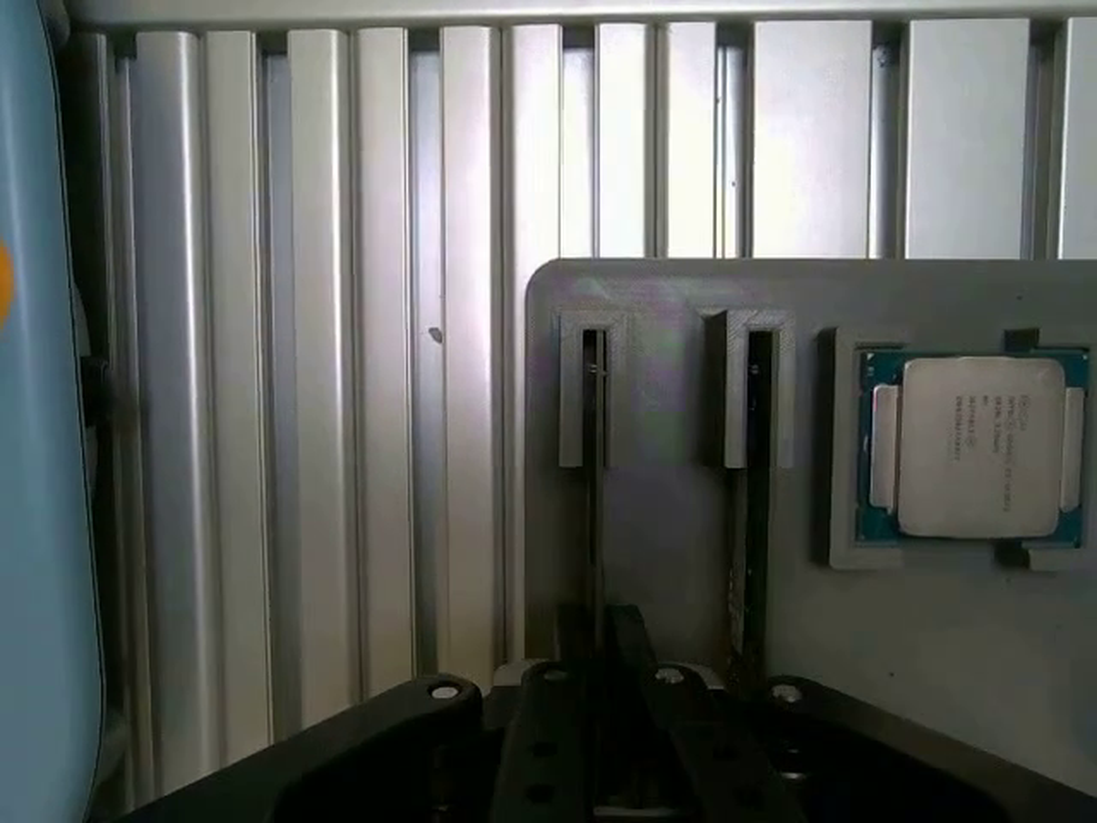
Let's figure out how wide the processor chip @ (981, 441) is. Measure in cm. Approximately 3.7 centimetres
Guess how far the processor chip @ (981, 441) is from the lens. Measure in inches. Approximately 6.1 inches
